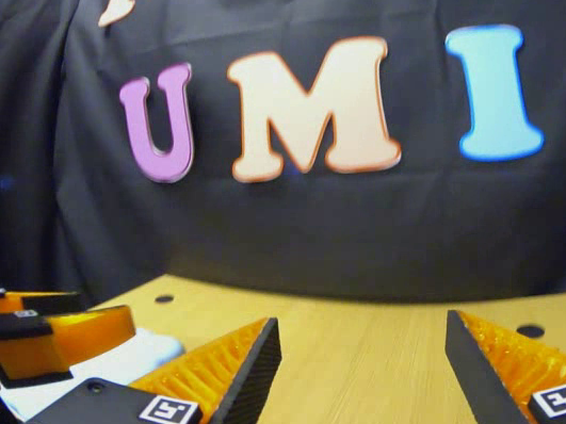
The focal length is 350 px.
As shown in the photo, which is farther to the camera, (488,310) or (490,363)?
(488,310)

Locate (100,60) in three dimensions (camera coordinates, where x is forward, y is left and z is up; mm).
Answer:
(902, 631, 520)

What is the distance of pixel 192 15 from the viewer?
0.763 meters

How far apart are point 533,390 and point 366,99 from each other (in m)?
0.674

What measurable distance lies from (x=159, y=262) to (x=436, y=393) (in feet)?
2.653

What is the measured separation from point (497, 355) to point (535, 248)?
0.671m

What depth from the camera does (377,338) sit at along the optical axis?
0.602 metres

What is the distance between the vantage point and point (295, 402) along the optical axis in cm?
46.5

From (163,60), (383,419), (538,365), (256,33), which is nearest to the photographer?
(538,365)

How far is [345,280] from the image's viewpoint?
75.8cm

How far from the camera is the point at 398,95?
0.626m

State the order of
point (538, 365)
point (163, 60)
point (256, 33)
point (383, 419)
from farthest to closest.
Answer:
point (163, 60) > point (256, 33) > point (383, 419) > point (538, 365)

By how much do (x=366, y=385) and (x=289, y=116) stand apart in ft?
2.001

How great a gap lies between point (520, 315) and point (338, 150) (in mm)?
554

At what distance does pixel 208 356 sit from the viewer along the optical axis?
12.0 centimetres

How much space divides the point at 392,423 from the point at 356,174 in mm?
534

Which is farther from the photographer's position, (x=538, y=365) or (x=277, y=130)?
(x=277, y=130)

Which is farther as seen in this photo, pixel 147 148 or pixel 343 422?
pixel 147 148

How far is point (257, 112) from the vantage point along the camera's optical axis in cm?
73.4

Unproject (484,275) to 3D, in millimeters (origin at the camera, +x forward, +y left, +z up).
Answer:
(637, -425, -170)

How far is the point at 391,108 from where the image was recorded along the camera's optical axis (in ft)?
2.088

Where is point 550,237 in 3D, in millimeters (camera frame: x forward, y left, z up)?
(564, -559, -80)

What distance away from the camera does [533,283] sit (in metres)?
0.605
